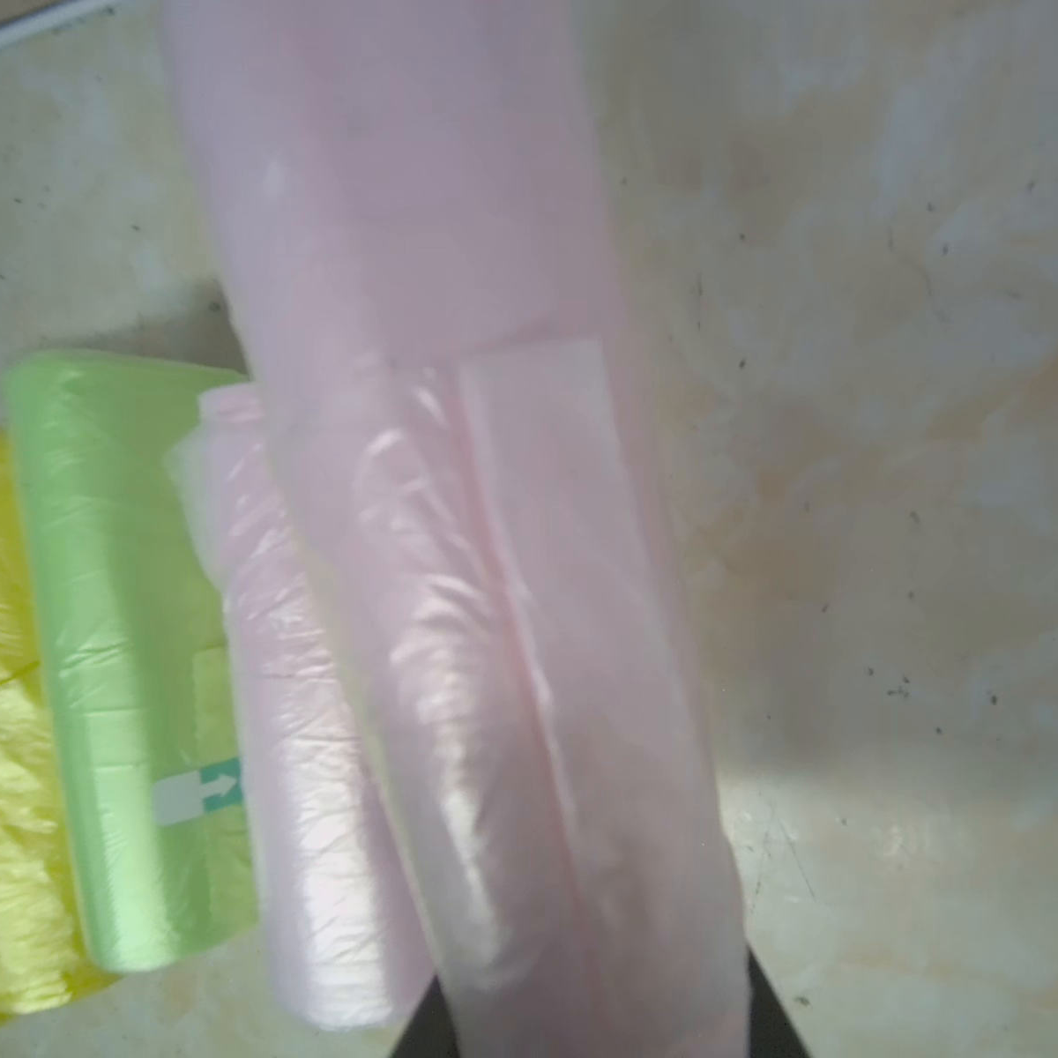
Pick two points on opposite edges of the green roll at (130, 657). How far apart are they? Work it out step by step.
True span ≈ 12.5 cm
Edges: (122, 356), (140, 970)
Span in pixels = sqrt((140 - 122)^2 + (970 - 356)^2) = 614 px
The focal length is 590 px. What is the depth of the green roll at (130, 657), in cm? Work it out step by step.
Depth = focal length * true span / span in pixels = 590 * 12.5 / 614 = 12.0 cm
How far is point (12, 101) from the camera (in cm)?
17.5
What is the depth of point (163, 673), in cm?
12.8
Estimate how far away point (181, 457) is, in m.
0.12
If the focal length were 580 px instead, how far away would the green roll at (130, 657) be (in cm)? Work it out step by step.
Depth = focal length * true span / span in pixels = 580 * 12.5 / 614 = 11.8 cm
